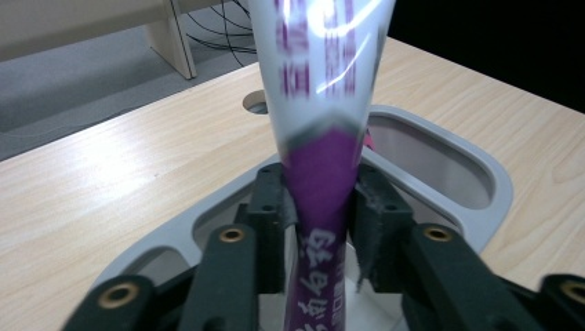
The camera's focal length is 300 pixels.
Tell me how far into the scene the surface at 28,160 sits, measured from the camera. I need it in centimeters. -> Roughly 28.3 cm.
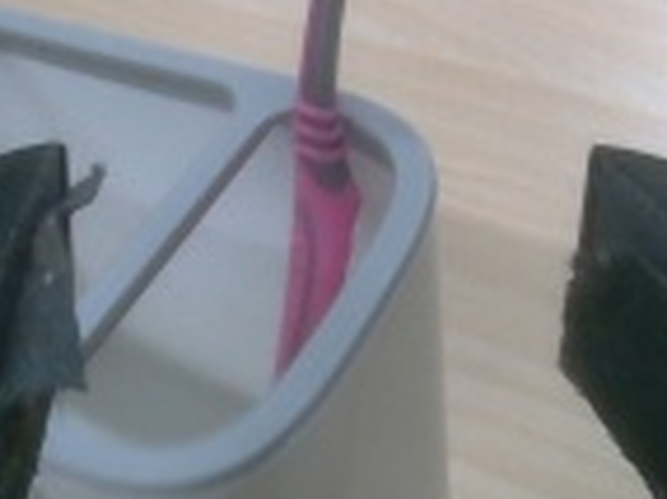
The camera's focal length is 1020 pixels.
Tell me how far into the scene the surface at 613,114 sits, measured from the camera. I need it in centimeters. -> Roughly 32.1 cm.
